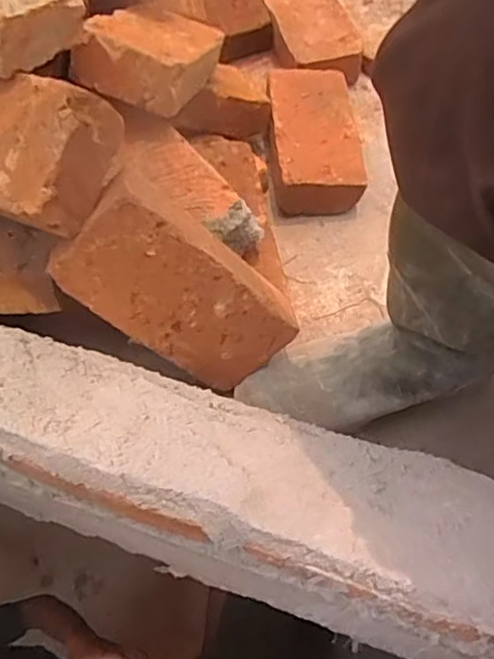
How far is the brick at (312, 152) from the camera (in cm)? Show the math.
Edge pixels: (315, 70), (320, 216)
Real size: about 18.7 cm
Size in the image = sqrt((320 - 315)^2 + (216 - 70)^2) = 146 px
Focal length: about 610 px
Distance = focal length * real size / size in the image = 610 * 18.7 / 146 = 78.1 cm
